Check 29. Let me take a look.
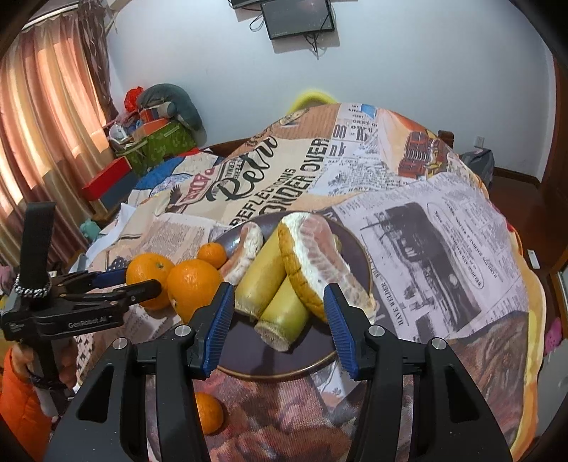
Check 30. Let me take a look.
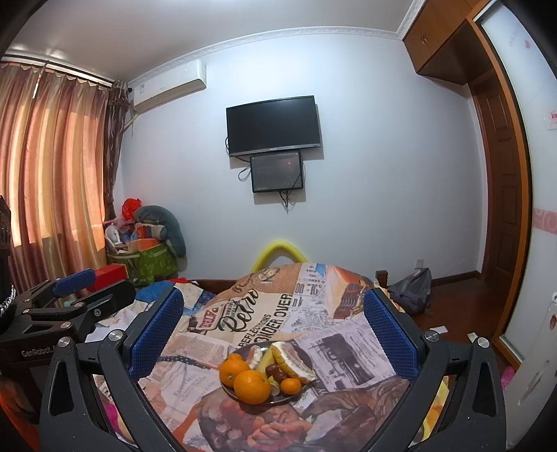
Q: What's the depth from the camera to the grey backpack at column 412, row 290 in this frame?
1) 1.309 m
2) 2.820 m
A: 1
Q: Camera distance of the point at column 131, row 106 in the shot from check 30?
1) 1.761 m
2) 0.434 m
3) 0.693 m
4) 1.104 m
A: 1
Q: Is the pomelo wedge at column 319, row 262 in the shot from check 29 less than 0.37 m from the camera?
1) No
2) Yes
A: 2
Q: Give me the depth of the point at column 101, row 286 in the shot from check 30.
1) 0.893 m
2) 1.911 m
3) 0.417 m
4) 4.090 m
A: 1
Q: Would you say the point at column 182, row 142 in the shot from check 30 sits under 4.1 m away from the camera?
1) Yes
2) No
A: 1
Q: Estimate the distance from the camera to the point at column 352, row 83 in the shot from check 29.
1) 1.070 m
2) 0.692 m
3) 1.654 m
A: 1
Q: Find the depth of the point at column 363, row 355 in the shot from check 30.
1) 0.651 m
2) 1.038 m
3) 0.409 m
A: 3
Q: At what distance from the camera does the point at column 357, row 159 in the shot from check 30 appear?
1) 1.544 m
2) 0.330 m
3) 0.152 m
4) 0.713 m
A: 1
